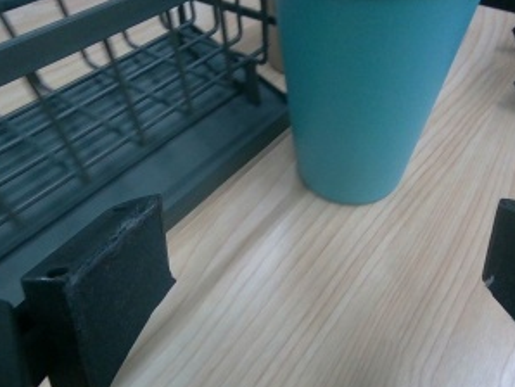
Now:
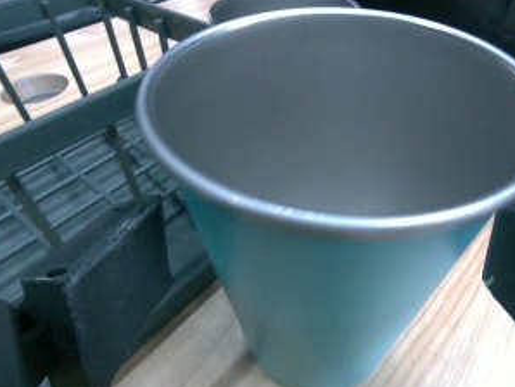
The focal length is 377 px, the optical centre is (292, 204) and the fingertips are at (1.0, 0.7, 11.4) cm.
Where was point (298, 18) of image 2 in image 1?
out of view
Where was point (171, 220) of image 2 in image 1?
[228, 101]
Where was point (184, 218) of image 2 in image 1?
[241, 97]
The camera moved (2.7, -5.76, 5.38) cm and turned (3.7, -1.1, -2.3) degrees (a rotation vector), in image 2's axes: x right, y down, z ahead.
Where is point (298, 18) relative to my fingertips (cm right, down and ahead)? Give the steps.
Match in image 1: out of view, so can't triangulate
Depth ≈ 10.1 cm
Right of the camera = (x - centre x) * depth / focal length = (298 - 292) * 10.1 / 377 = 0.2 cm
Down from the camera = (y - centre y) * depth / focal length = (18 - 204) * 10.1 / 377 = -5.0 cm
Offset = (right, down, depth) - fingertips = (0.2, -5.0, 10.1) - (1.0, 0.7, 11.4) = (-0.8, -5.7, -1.3) cm
Between the fingers? no
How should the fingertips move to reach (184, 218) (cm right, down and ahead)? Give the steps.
Match in image 1: (241, 97)
Lens distortion: small
With the camera's turn undone = (241, 97) rotated by (-3.7, 1.1, 2.3) degrees = (253, 121)
Shift in y = 121 - 218 = -97 px
Pixels from centre = 121 - 204 = -83 px
Depth = (focal length * move down - pixels from centre * move ahead) / shift = (377 * (-5.76) - (-83) * 5.38) / (-97) = (-2171.52 - (-446.54)) / (-97) = -1724.98 / (-97) = 17.8 cm
Right of the camera = (x - centre x) * depth / focal length = (184 - 292) * 17.8 / 377 = -5.1 cm
Down from the camera = (y - centre y) * depth / focal length = (218 - 204) * 17.8 / 377 = 0.7 cm
Offset = (right, down, depth) - fingertips = (-5.1, 0.7, 17.8) - (1.0, 0.7, 11.4) = (-6.1, 0.0, 6.4) cm
Between the fingers? no
